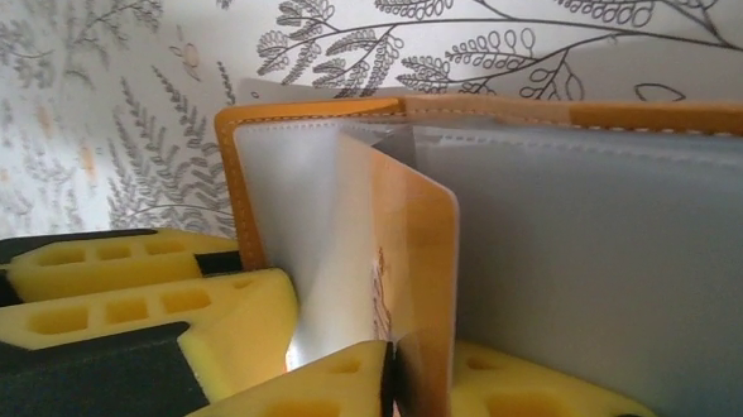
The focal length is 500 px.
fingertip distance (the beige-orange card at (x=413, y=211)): 33 mm
